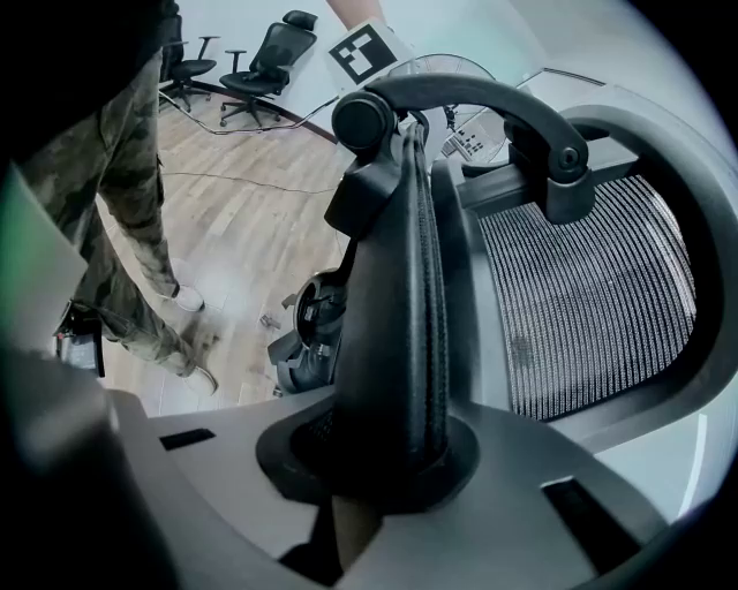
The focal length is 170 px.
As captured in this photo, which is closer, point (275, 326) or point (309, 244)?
point (275, 326)

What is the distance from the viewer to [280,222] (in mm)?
1074

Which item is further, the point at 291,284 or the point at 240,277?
the point at 291,284

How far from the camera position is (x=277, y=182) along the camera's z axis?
3.707ft

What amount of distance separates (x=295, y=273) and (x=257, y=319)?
365 millimetres

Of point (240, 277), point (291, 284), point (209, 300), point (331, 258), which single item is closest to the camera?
point (209, 300)

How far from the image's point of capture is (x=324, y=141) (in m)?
1.617

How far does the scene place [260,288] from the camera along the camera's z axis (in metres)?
0.897

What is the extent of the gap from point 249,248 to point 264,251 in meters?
0.093

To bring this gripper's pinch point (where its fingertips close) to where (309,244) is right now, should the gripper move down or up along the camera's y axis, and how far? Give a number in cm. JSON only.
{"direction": "up", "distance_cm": 40.8}

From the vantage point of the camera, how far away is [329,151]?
1.597 meters

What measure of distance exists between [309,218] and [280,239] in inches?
12.03

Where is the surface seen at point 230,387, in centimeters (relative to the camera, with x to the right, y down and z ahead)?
(-69.8, 45.9, 66.6)

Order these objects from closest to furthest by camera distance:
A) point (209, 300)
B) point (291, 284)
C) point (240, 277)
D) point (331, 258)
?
point (209, 300), point (240, 277), point (291, 284), point (331, 258)

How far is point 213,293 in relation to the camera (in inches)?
29.04

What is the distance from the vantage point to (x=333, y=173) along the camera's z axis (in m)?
1.524

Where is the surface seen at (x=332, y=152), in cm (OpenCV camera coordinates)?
(-43.0, -161.2, 162.5)

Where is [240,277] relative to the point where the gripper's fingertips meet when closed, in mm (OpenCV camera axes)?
(-724, -155, 738)

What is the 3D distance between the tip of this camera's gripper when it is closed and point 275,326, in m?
0.960

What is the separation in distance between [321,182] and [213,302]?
1302mm

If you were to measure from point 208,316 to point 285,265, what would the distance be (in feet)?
1.731

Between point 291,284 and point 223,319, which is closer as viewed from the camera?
point 223,319

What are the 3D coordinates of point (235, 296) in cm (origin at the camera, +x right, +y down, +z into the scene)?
(-73.0, 0.8, 80.7)

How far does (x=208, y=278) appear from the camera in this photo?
73.2 centimetres

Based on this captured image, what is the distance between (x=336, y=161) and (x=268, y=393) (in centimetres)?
214.1

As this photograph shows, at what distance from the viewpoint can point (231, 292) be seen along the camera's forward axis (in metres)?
0.797
